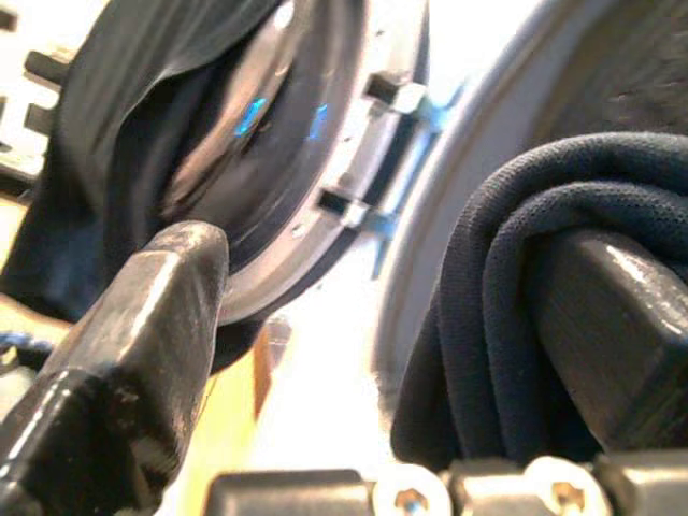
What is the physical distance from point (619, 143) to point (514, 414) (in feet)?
0.186

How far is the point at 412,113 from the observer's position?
0.916 ft

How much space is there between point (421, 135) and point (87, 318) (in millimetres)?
254

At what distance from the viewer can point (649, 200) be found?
0.068 meters

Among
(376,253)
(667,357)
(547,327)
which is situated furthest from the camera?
(376,253)

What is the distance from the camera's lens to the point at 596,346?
70 millimetres

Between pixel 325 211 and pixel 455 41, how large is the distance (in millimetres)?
135

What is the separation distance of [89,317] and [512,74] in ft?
0.688

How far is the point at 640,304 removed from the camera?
6.1cm

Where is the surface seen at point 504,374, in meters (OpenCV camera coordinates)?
(0.034, 0.026, 0.090)

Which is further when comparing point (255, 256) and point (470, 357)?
point (255, 256)

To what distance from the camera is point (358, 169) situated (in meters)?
0.292

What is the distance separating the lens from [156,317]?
2.38 inches

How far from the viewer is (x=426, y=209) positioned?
0.792 ft

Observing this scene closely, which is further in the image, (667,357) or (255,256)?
(255,256)

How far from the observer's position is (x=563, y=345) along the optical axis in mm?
79

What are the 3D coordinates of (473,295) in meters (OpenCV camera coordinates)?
(0.027, 0.009, 0.092)
